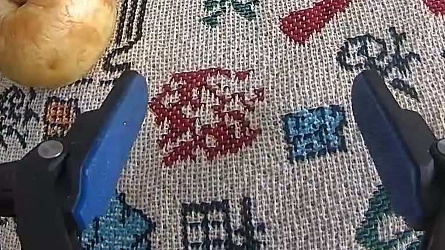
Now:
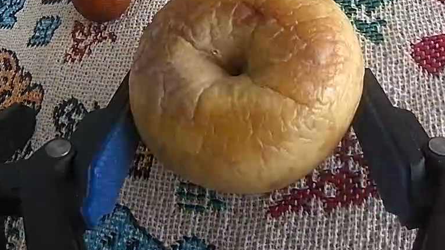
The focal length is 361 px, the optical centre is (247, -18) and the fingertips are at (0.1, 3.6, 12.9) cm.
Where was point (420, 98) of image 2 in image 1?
[287, 62]
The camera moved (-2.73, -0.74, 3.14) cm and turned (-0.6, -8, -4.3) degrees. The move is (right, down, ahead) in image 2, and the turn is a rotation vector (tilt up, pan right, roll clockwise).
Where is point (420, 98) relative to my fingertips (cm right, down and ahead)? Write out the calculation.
In image 1: (287, 62)
Lens distortion: too large to triangulate
Depth ~ 11.3 cm
Right of the camera ~ 6.2 cm
Down from the camera ~ 4.1 cm
From the fingertips = (right, down, depth) - fingertips = (6.2, 4.1, 11.3) - (0.1, 3.6, 12.9) = (6.1, 0.5, -1.6) cm
If I closed now, would that point be between the fingertips? no
